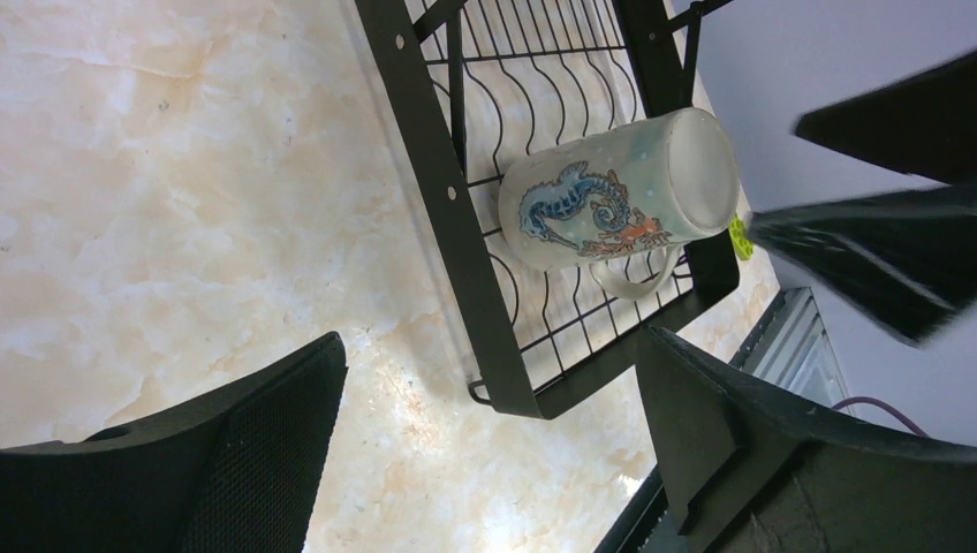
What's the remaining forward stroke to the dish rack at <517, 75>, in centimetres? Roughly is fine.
I'd say 33 centimetres.

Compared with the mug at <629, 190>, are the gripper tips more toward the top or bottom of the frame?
The gripper tips are nearer the bottom of the frame than the mug at <629, 190>.

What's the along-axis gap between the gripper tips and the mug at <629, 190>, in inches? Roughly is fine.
About 5 inches.

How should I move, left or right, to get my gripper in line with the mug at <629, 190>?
From what I can see, right.

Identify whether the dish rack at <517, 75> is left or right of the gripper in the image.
Pretty sure it's right.

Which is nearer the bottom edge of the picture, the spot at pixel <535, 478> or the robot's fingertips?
The spot at pixel <535, 478> is closer to the bottom edge than the robot's fingertips.

